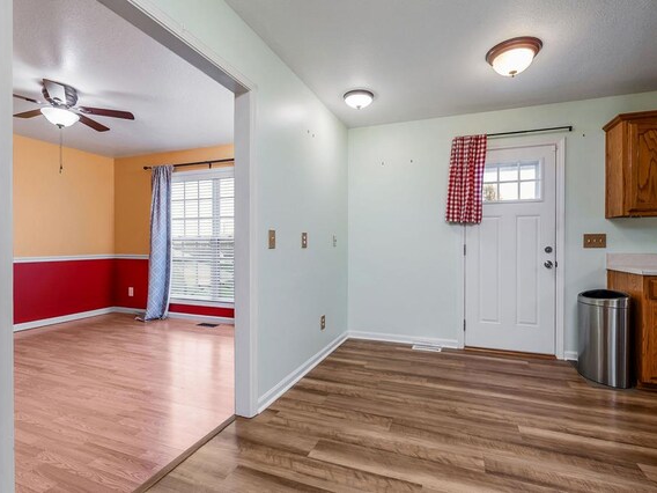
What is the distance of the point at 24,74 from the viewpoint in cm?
286

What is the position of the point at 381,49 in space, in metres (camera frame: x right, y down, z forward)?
(0.38, -1.40, 2.38)

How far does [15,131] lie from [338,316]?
457 centimetres

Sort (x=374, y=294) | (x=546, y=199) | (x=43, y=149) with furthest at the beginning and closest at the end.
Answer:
(x=43, y=149), (x=374, y=294), (x=546, y=199)

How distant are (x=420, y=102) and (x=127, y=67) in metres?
2.54

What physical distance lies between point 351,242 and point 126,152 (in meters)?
3.80

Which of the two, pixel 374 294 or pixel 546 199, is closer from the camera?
pixel 546 199

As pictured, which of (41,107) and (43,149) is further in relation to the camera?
(43,149)

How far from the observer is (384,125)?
3.84 m

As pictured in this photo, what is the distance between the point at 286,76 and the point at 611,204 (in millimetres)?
3042

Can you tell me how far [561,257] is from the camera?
3190 mm

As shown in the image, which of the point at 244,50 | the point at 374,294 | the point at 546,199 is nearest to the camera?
the point at 244,50

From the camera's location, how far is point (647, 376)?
8.19ft

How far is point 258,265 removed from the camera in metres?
2.23

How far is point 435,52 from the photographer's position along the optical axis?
2.40 m

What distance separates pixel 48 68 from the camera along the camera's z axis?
275 centimetres

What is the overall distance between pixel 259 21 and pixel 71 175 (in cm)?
442

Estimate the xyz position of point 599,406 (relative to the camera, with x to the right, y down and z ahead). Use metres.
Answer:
(1.88, 1.11, 2.28)

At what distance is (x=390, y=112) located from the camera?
3.50m

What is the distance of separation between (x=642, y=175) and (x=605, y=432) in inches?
81.4

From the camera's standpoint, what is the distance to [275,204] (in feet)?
8.02

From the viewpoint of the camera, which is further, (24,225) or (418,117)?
(24,225)

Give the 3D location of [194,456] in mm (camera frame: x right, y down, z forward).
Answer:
(-710, 1120, 1816)
